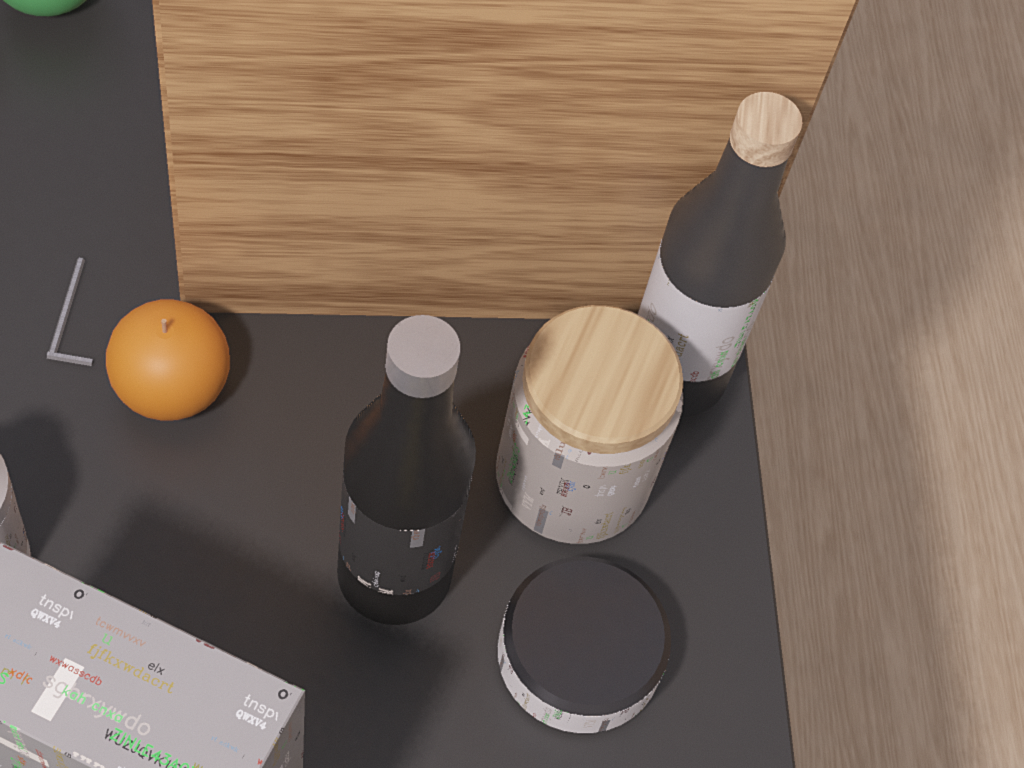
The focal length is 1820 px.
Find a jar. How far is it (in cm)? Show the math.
Position in the image: (588, 423)
Opposite edges: (509, 400), (667, 448)
Apparent size = sqrt((667 - 509)^2 + (448 - 400)^2) = 165 px
True size ≈ 8.2 cm
Depth = focal length * true size / apparent size = 1820 * 8.2 / 165 = 90.4 cm
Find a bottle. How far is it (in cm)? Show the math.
Position in the image: (406, 480)
Opposite edges: (344, 463), (471, 476)
Apparent size = sqrt((471 - 344)^2 + (476 - 463)^2) = 128 px
True size ≈ 5.8 cm
Depth = focal length * true size / apparent size = 1820 * 5.8 / 128 = 82.5 cm
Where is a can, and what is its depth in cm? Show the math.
Position in the image: (583, 644)
Opposite edges: (544, 722), (621, 566)
Apparent size = sqrt((621 - 544)^2 + (722 - 566)^2) = 174 px
True size ≈ 8.8 cm
Depth = focal length * true size / apparent size = 1820 * 8.8 / 174 = 92.0 cm
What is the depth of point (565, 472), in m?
0.895
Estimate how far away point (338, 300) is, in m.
1.008
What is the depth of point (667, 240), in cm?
90.7
